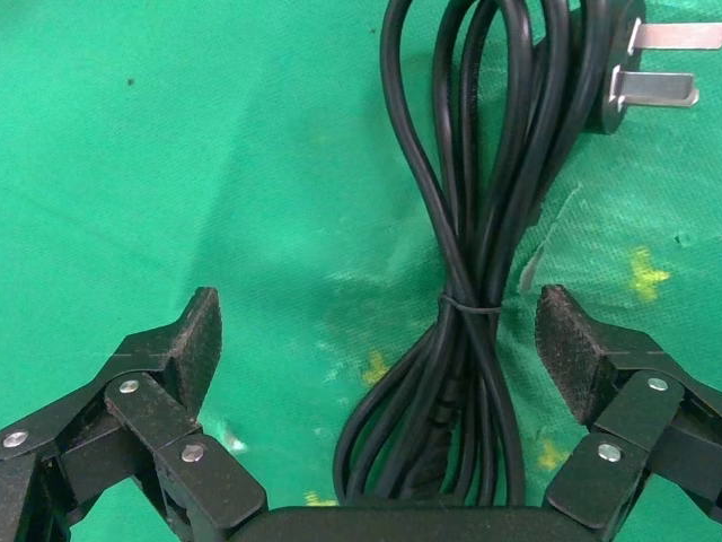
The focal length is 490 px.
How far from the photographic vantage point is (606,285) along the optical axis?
0.520ft

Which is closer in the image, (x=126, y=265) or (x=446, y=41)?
(x=446, y=41)

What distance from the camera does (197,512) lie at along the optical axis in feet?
0.25

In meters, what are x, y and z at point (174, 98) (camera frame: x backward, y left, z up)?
(-0.182, 0.070, 0.064)

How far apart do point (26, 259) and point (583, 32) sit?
0.22 metres

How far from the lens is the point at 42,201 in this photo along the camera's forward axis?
200 mm

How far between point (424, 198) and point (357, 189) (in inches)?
1.18

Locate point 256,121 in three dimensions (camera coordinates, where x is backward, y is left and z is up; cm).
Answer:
(-17.6, 3.8, 5.4)

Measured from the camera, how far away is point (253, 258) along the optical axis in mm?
181

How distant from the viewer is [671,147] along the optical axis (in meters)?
0.15

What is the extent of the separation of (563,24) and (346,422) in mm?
135

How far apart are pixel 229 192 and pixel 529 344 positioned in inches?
4.71

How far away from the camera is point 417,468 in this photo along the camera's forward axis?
0.535 feet

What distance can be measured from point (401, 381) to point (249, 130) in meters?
0.10

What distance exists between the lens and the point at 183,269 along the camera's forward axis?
0.19m

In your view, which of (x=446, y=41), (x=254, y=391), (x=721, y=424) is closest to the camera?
(x=721, y=424)

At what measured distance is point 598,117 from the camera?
13.5cm

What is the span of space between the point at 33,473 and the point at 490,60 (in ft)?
0.52

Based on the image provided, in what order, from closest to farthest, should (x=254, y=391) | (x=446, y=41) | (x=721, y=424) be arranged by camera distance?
1. (x=721, y=424)
2. (x=446, y=41)
3. (x=254, y=391)

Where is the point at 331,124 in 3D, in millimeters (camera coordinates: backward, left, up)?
(-170, 10, 50)

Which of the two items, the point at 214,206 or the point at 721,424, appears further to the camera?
the point at 214,206

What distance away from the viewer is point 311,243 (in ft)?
0.58

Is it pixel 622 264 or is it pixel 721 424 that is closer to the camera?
pixel 721 424
